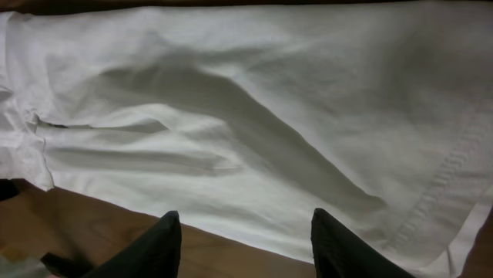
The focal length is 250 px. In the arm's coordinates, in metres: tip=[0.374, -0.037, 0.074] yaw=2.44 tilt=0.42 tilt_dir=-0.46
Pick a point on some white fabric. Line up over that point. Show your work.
White fabric: at (250, 115)
Spot straight below the gripper: (297, 130)
Offset right in the image ≈ -0.034 m
Offset up in the image ≈ 0.004 m
Image right, in the arm's axes = (cos(yaw), sin(yaw)) = (cos(2.44), sin(2.44)) = (-0.764, 0.645)
Image up, in the arm's axes = (-sin(yaw), cos(yaw)) = (-0.645, -0.764)
Move = offset right · image right + offset up · image up = -0.034 · (-0.764, 0.645) + 0.004 · (-0.645, -0.764) = (0.023, -0.025) m
Target = tip + move = (0.374, -0.037) + (0.023, -0.025) = (0.397, -0.062) m
Distance to move = √(0.023² + (-0.025)²) = 0.034 m
Lined up before the move (within 0.02 m)? 0.034 ≥ 0.02, so no
